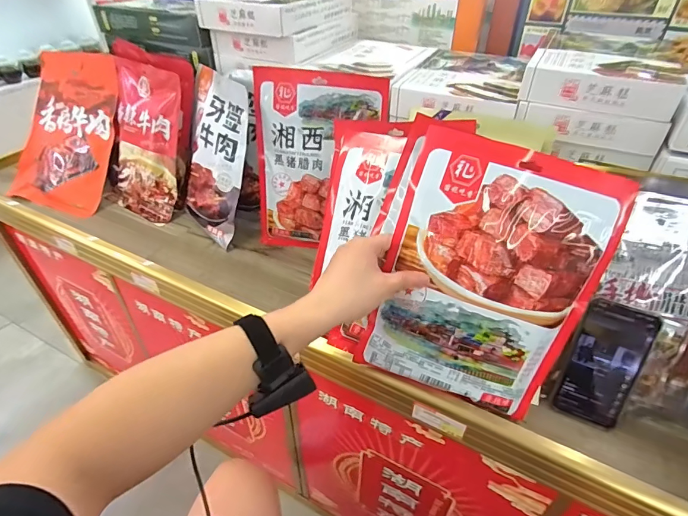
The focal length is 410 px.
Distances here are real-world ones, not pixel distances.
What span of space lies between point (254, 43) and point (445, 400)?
64.8 cm

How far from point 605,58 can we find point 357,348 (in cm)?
50.3

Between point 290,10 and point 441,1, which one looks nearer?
point 290,10

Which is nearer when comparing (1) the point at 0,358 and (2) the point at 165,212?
(2) the point at 165,212

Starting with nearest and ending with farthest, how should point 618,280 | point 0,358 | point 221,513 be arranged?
point 618,280 < point 221,513 < point 0,358

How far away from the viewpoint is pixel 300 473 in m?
0.948

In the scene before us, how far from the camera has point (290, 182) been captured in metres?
0.728

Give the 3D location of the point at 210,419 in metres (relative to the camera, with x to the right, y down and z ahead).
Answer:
(-0.128, 0.154, 0.391)

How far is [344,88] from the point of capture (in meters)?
0.640

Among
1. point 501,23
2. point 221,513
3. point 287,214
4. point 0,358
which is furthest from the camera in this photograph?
point 0,358

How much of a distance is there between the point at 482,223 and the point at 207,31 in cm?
61.5

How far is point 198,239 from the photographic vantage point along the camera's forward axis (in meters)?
0.807

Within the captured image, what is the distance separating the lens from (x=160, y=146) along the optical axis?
0.813 meters

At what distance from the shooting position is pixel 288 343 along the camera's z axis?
400mm

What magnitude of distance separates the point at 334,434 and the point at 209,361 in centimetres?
81.2

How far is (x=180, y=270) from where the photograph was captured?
73.7 cm

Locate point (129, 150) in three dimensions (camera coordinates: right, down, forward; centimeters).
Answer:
(-44.5, -22.2, 84.7)

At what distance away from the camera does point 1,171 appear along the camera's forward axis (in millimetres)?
1012

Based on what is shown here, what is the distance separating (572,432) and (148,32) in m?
0.983

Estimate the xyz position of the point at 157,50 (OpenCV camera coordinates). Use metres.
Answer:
(-0.371, -0.411, 0.812)

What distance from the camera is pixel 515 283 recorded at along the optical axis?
0.439 metres

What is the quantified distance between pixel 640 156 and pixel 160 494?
1.166 m
